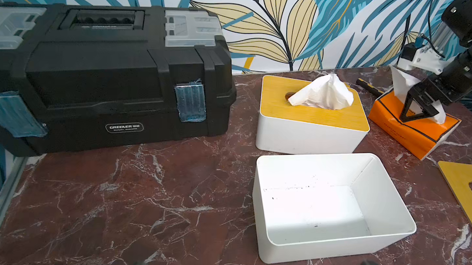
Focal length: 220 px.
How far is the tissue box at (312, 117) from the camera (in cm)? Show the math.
True span ≈ 21.1 cm
Edge pixels: (259, 112), (368, 123)
Apparent span = √((368 − 259)² + (123 − 112)²) = 110 px
Distance from the camera = focal length × true span ÷ apparent span = 220 × 21.1 ÷ 110 = 42.2 cm
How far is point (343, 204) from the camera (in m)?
0.416
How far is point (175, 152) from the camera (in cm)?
44.4
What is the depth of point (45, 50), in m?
0.307
